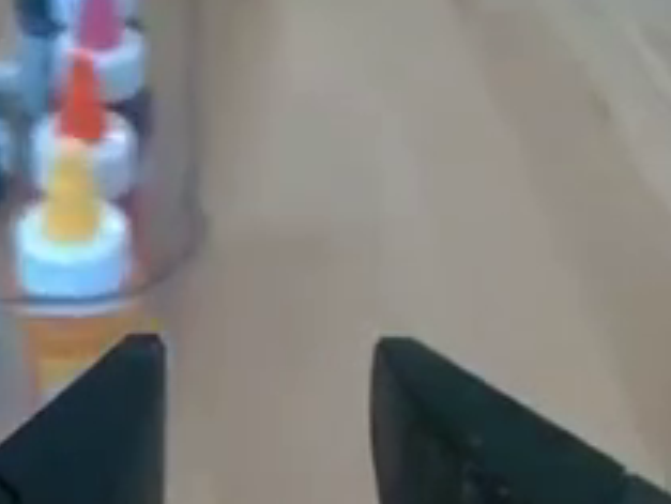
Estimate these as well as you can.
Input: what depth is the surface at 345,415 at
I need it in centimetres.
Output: 34 cm
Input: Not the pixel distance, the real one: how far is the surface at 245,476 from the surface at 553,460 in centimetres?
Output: 24 cm
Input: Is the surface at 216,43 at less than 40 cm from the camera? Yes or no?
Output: no
